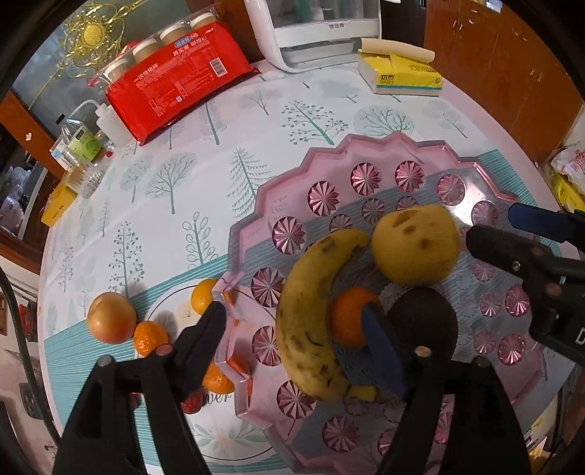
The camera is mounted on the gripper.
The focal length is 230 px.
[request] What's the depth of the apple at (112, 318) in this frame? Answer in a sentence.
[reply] Seen from the camera, the apple at (112, 318) lies at a depth of 172 mm.
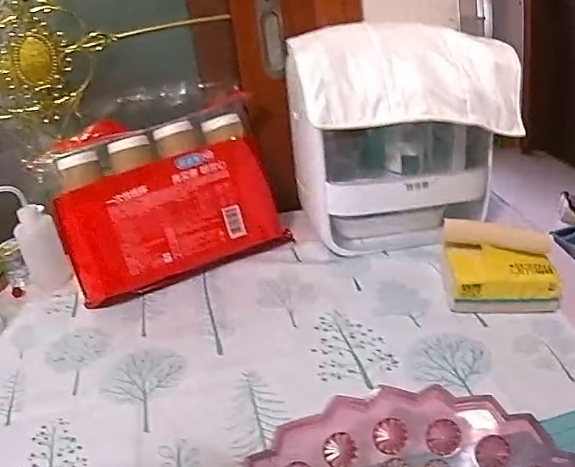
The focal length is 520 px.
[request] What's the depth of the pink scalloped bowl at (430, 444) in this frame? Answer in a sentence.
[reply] Seen from the camera, the pink scalloped bowl at (430, 444) lies at a depth of 375 mm.
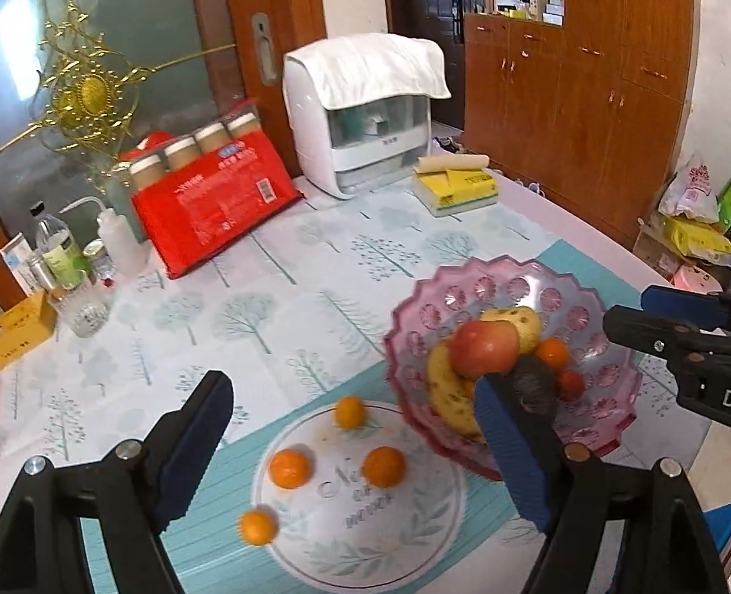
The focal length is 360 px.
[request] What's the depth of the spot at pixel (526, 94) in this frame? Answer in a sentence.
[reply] Seen from the camera, the spot at pixel (526, 94) lies at a depth of 1688 mm.
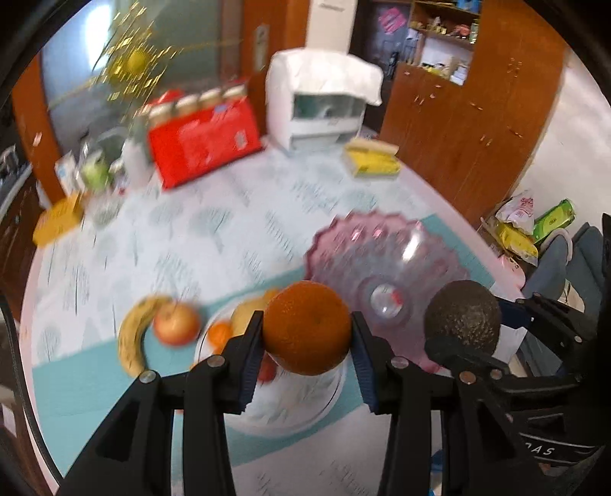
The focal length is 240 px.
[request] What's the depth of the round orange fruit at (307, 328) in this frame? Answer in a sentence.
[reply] Seen from the camera, the round orange fruit at (307, 328) lies at a depth of 95 mm.
